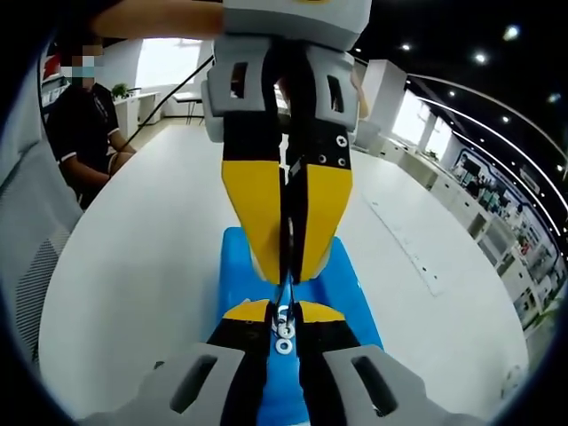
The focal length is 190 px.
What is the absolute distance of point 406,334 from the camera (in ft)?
0.54

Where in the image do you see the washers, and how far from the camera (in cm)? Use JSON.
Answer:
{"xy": [285, 331], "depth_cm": 14.8}

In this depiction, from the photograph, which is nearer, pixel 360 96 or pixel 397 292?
pixel 360 96

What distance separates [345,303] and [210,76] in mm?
198

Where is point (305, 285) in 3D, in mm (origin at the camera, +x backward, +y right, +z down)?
(-201, 23, 76)

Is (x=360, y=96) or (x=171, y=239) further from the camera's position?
(x=171, y=239)

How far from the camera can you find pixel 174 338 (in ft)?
0.39

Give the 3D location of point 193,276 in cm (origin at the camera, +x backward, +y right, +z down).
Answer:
(-17.4, -9.7, 6.2)

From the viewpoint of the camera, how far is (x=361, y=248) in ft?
0.91

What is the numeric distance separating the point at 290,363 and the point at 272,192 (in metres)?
0.15

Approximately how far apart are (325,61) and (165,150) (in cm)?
46.7

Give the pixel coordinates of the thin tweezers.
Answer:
[288, 276]

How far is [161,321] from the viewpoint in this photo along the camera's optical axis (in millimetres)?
124

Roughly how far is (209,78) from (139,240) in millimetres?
211

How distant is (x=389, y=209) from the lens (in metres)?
0.42

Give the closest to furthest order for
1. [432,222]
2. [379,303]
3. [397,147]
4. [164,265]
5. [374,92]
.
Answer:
[164,265]
[379,303]
[432,222]
[397,147]
[374,92]

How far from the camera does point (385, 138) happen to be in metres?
3.04

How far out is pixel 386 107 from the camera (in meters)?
3.24

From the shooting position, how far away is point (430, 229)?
0.41 metres
